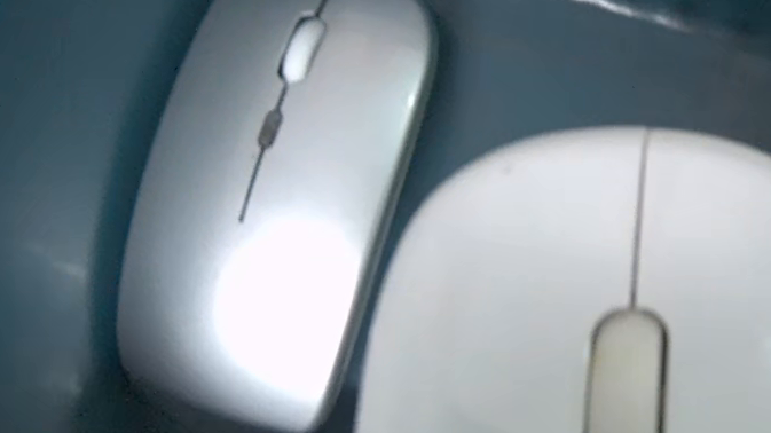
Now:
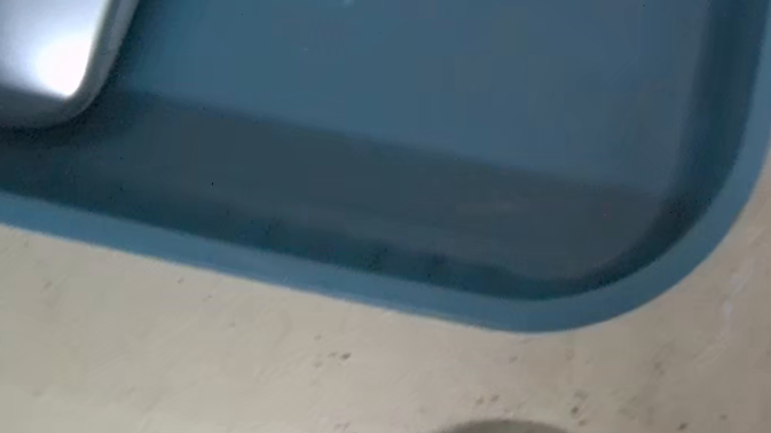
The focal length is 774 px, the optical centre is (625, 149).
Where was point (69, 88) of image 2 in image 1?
[304, 423]
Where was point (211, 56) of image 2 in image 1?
hidden
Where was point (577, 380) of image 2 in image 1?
out of view
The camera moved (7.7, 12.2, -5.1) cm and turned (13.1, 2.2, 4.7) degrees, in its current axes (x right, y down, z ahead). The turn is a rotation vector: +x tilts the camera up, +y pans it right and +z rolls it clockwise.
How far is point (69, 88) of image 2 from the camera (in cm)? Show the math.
Same point in image 1: (304, 423)
Lens distortion: small, but non-square pixels can throw off triangulation
Depth ≈ 21.0 cm
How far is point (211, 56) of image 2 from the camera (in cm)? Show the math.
Same point in image 1: hidden, so can't triangulate
Depth ≈ 23.1 cm
